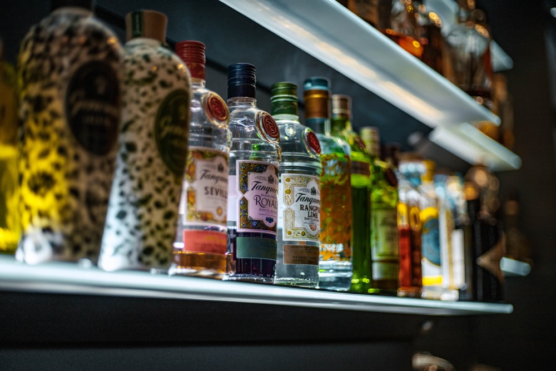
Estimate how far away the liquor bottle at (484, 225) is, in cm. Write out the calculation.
Opposite edges: (480, 165), (491, 302)
True size ~ 36.9 cm
Size in pixels = sqrt((491 - 480)**2 + (302 - 165)**2) = 137 px
Focal length ~ 590 px
Distance = focal length * true size / size in pixels = 590 * 36.9 / 137 = 158.9 cm
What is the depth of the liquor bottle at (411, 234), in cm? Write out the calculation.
Opposite edges: (409, 178), (408, 296)
True size ~ 27.7 cm
Size in pixels = sqrt((409 - 408)**2 + (296 - 178)**2) = 118 px
Distance = focal length * true size / size in pixels = 590 * 27.7 / 118 = 138.5 cm
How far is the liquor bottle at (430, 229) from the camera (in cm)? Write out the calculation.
Opposite edges: (429, 160), (433, 299)
True size ~ 35.1 cm
Size in pixels = sqrt((433 - 429)**2 + (299 - 160)**2) = 139 px
Distance = focal length * true size / size in pixels = 590 * 35.1 / 139 = 149.0 cm
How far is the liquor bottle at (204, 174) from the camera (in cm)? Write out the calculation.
Opposite edges: (204, 44), (198, 275)
True size ~ 28.0 cm
Size in pixels = sqrt((204 - 198)**2 + (275 - 44)**2) = 231 px
Distance = focal length * true size / size in pixels = 590 * 28.0 / 231 = 71.5 cm
